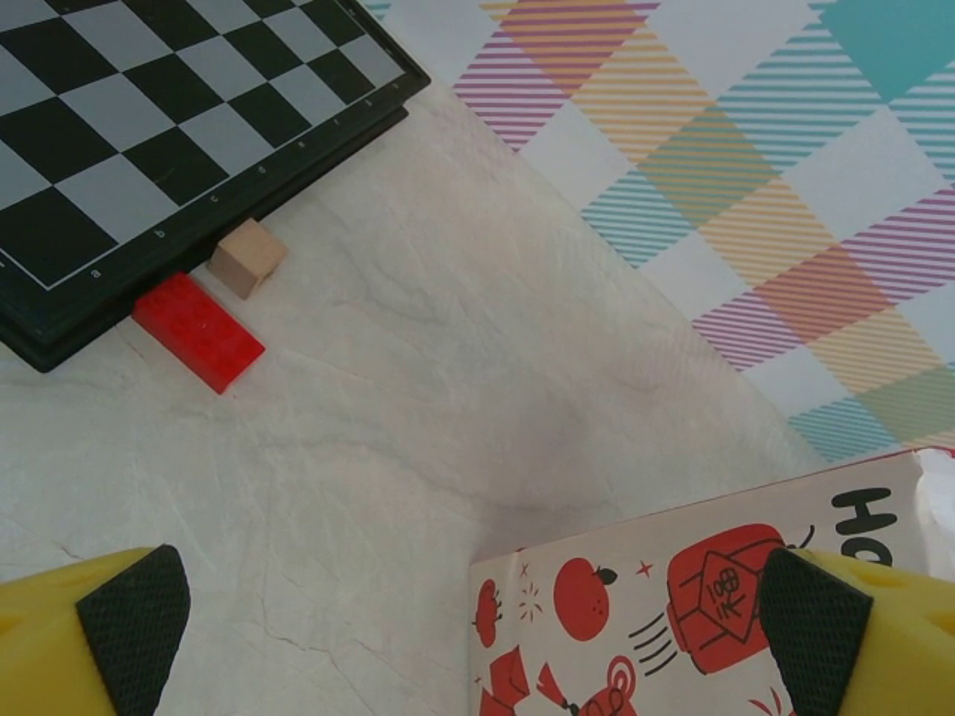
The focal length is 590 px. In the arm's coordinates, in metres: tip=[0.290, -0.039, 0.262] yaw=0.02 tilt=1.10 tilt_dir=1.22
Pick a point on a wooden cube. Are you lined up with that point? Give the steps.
Wooden cube: at (246, 257)
Where the gripper would land if lowered straight down: (157, 657)
Offset right in the picture ≈ -0.008 m, ignoring height (the point only appears right of the landing spot because of the viewpoint)
Offset up in the picture ≈ 0.204 m
Picture right, in the arm's axes = (cos(yaw), sin(yaw)) = (cos(0.02), sin(0.02)) = (1.000, 0.020)
Picture up, in the arm's axes = (-sin(yaw), cos(yaw)) = (-0.020, 1.000)
Move = offset right · picture right + offset up · picture up = -0.008 · (1.000, 0.020) + 0.204 · (-0.020, 1.000) = (-0.012, 0.204) m
New position = tip + move = (0.290, -0.039) + (-0.012, 0.204) = (0.278, 0.165) m
Distance to move = √((-0.012)² + 0.204²) = 0.204 m
Lined up (within 0.02 m)? 0.204 ≥ 0.02, so no
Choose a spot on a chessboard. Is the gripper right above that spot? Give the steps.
Chessboard: at (164, 120)
Where the gripper would land if lowered straight down: (157, 657)
Offset right in the picture ≈ -0.071 m
Offset up in the picture ≈ 0.267 m
Picture right, in the arm's axes = (cos(yaw), sin(yaw)) = (cos(0.02), sin(0.02)) = (1.000, 0.020)
Picture up, in the arm's axes = (-sin(yaw), cos(yaw)) = (-0.020, 1.000)
Move = offset right · picture right + offset up · picture up = -0.071 · (1.000, 0.020) + 0.267 · (-0.020, 1.000) = (-0.076, 0.266) m
New position = tip + move = (0.290, -0.039) + (-0.076, 0.266) = (0.214, 0.227) m
Distance to move = √((-0.076)² + 0.266²) = 0.277 m
Lined up (within 0.02 m)? 0.277 ≥ 0.02, so no
